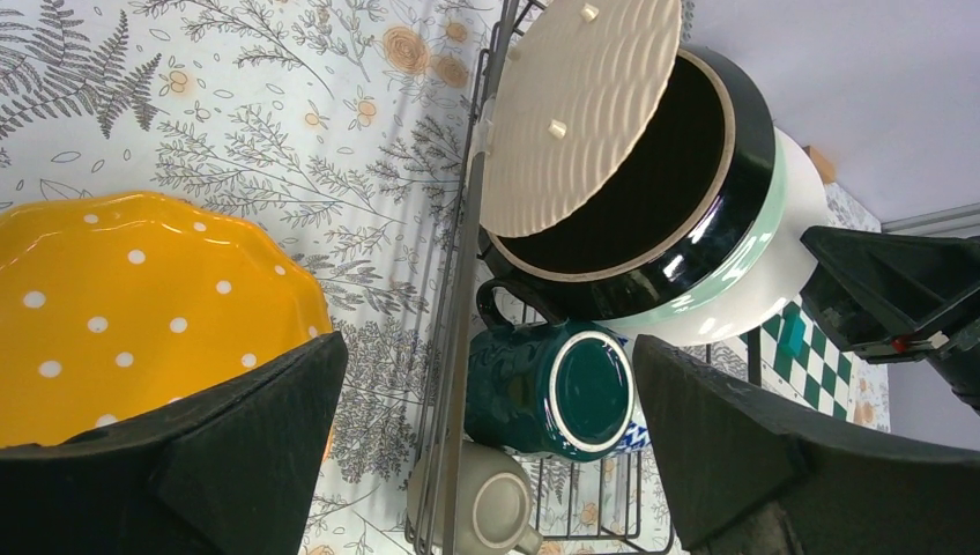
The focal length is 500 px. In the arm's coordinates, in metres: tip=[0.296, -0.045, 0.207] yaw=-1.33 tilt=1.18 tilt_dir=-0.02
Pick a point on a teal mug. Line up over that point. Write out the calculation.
Teal mug: pixel (549, 376)
Spot straight below the gripper: (316, 372)
Error right in the picture: about 0.096 m
Error up in the picture: about -0.003 m
Picture right, in the arm's axes = (cos(yaw), sin(yaw)) = (cos(-1.33), sin(-1.33)) = (0.238, -0.971)
Picture up, in the arm's axes = (-sin(yaw), cos(yaw)) = (0.971, 0.238)
Move = error right * picture right + error up * picture up = 0.096 * (0.238, -0.971) + (-0.003) * (0.971, 0.238) = (0.020, -0.094) m
Goal = tip + move = (0.296, -0.045) + (0.020, -0.094) = (0.316, -0.139) m
Distance to move = sqrt(0.020^2 + (-0.094)^2) = 0.096 m
Lined up to begin with (within 0.02 m)? 0.096 >= 0.02, so no
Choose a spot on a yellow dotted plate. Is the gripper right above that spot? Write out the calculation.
Yellow dotted plate: pixel (157, 297)
Spot straight below the gripper: (316, 372)
Error right in the picture: about -0.089 m
Error up in the picture: about 0.035 m
Picture right, in the arm's axes = (cos(yaw), sin(yaw)) = (cos(-1.33), sin(-1.33)) = (0.238, -0.971)
Picture up, in the arm's axes = (-sin(yaw), cos(yaw)) = (0.971, 0.238)
Move = error right * picture right + error up * picture up = -0.089 * (0.238, -0.971) + 0.035 * (0.971, 0.238) = (0.013, 0.095) m
Goal = tip + move = (0.296, -0.045) + (0.013, 0.095) = (0.309, 0.050) m
Distance to move = sqrt(0.013^2 + 0.095^2) = 0.096 m
Lined up (within 0.02 m)? 0.096 >= 0.02, so no
